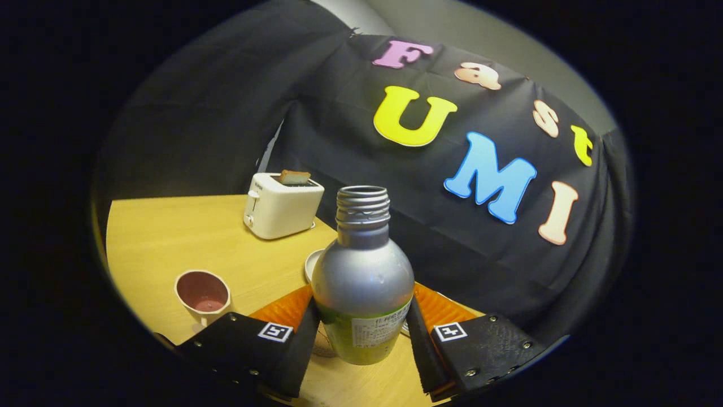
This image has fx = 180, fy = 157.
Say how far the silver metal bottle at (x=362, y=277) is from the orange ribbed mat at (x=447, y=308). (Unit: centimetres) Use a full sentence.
Measured in 3D, the distance from the silver metal bottle at (x=362, y=277) to the orange ribbed mat at (x=447, y=308) is 6.2 cm.
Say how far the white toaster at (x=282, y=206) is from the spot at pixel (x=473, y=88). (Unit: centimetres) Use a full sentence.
Measured in 3D, the distance from the white toaster at (x=282, y=206) to the spot at pixel (x=473, y=88) is 92.2 cm.
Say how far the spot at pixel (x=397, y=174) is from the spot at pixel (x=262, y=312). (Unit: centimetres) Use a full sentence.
Measured in 3D, the distance from the spot at pixel (x=397, y=174) to the spot at pixel (x=262, y=312) is 66.6 cm.
